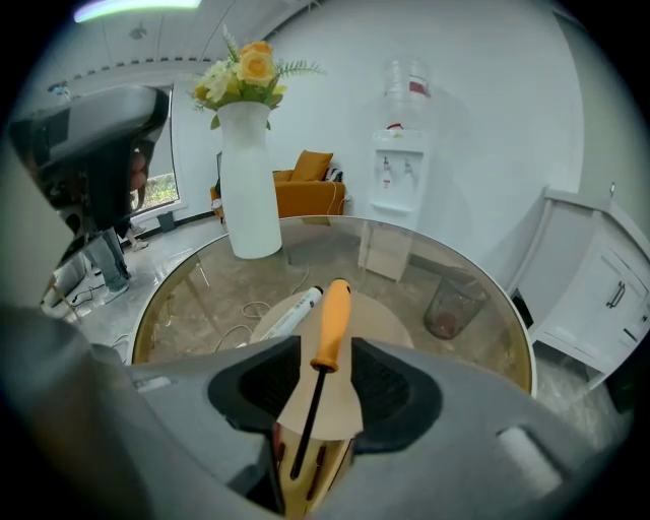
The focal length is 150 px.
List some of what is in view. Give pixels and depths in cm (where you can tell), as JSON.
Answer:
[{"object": "marker", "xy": [295, 310], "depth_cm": 14.1}, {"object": "open wooden drawer", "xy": [305, 472]}]

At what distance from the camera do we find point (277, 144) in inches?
59.73

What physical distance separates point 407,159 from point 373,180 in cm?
21.2

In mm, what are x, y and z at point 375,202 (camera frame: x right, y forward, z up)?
(272, 811, 322)

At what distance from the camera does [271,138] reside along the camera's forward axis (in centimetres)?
153.5

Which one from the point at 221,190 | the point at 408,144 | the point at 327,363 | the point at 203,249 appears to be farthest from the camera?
the point at 408,144

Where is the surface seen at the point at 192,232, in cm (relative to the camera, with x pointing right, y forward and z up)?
(-189.4, 174.0, 39.3)

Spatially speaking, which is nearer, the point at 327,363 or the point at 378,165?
the point at 327,363

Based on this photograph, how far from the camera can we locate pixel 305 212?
1023 millimetres

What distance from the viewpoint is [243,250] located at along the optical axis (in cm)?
24.5

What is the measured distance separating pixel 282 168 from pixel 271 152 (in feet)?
1.014

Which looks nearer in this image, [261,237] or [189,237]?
[261,237]

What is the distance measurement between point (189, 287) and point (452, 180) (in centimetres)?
122.7

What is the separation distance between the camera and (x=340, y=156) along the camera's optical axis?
113.4 cm

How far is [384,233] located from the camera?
417mm

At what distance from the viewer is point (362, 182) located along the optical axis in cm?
111.5

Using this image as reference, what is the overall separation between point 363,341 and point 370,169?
883 millimetres

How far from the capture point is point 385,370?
0.064 m
